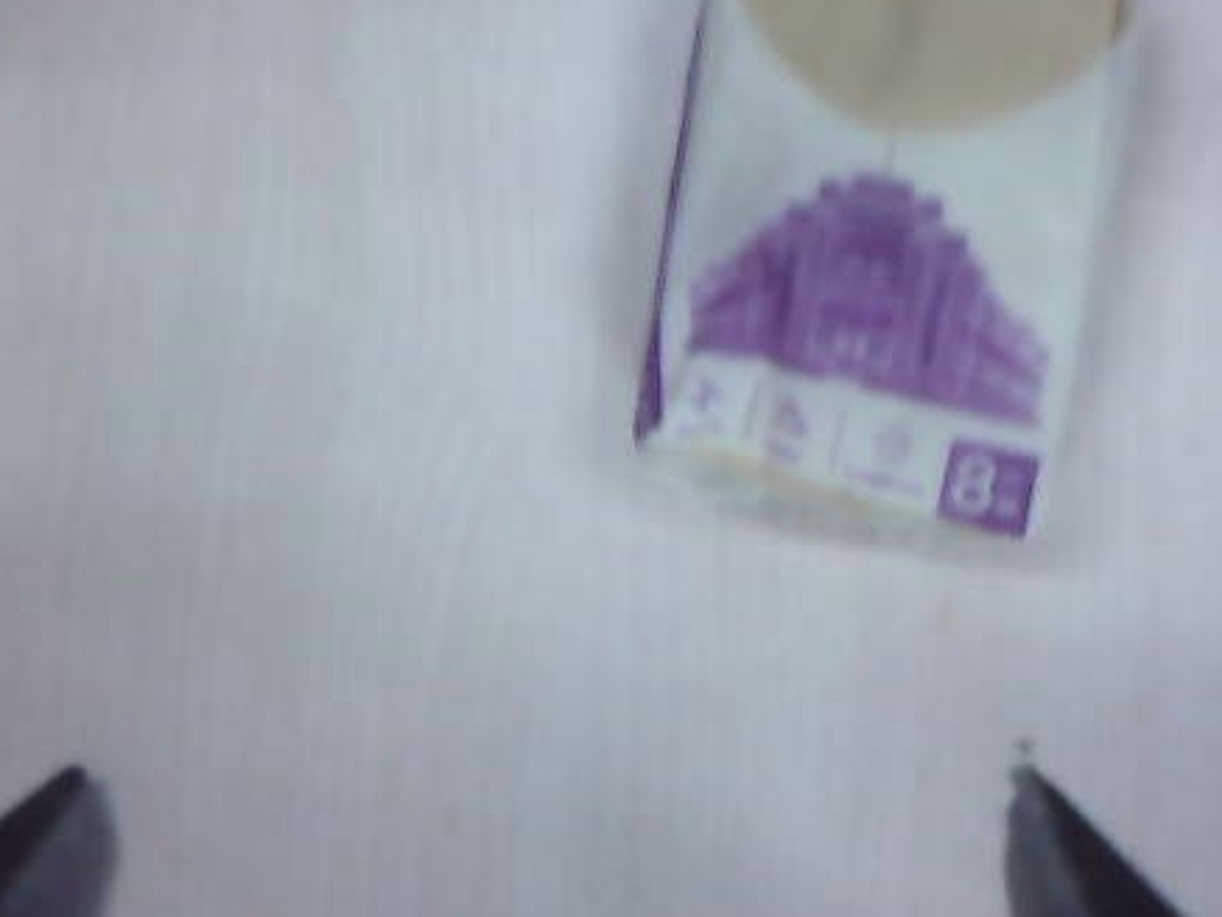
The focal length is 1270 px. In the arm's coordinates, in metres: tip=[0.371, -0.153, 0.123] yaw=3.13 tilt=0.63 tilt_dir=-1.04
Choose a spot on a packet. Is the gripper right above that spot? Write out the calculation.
Packet: pixel (904, 102)
Where the gripper would land: (828, 589)
Error right in the image ≈ 0.014 m
Error up in the image ≈ 0.064 m
Image right, in the arm's axes = (cos(yaw), sin(yaw)) = (cos(3.13), sin(3.13)) = (-1.000, 0.012)
Image up, in the arm's axes = (-sin(yaw), cos(yaw)) = (-0.012, -1.000)
Move = error right × image right + error up × image up = 0.014 × (-1.000, 0.012) + 0.064 × (-0.012, -1.000) = (-0.015, -0.064) m
New position = tip + move = (0.371, -0.153) + (-0.015, -0.064) = (0.356, -0.217) m
Distance to move = √((-0.015)² + (-0.064)²) = 0.066 m
Lined up (within 0.02 m)? 0.066 ≥ 0.02, so no
